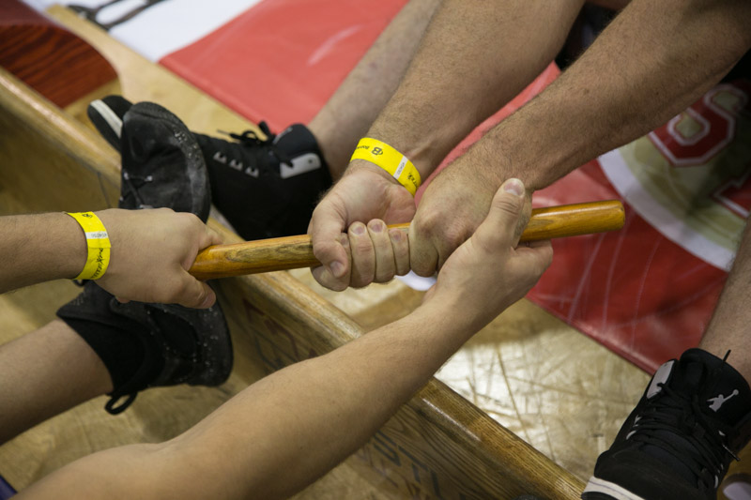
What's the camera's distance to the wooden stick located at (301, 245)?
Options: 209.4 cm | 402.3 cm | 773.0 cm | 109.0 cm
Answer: 109.0 cm
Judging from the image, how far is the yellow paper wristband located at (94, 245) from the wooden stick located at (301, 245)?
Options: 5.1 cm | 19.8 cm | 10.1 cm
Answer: 19.8 cm
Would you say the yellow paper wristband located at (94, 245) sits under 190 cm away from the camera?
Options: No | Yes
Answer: Yes
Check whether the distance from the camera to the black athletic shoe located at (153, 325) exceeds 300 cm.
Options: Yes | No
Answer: No
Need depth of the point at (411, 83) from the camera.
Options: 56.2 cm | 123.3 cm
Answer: 123.3 cm
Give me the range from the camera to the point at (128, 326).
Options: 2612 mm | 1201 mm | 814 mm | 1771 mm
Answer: 1201 mm
